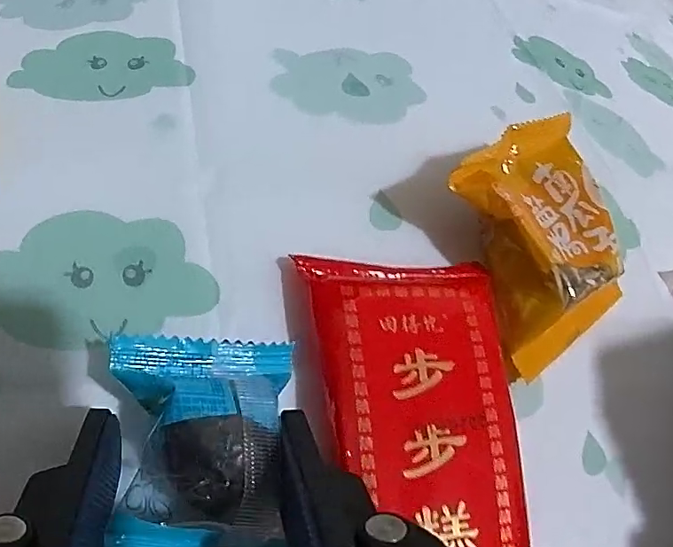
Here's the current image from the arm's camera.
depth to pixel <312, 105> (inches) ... 8
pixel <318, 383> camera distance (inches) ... 6
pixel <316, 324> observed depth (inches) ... 5
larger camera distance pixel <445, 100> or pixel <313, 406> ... pixel <445, 100>
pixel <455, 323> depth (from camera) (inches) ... 6
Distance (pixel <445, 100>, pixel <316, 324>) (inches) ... 5
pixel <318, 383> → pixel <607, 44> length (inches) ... 13
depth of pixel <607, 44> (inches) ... 13
